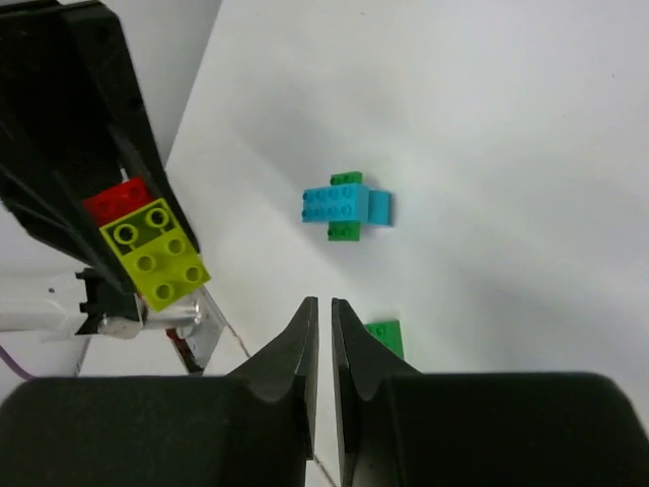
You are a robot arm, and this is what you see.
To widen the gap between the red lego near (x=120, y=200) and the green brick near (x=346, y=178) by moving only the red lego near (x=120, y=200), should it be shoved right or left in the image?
Left.
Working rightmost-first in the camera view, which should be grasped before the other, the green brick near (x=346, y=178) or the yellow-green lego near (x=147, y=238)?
The green brick.
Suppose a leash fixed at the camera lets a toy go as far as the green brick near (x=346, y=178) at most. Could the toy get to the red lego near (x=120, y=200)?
Yes.
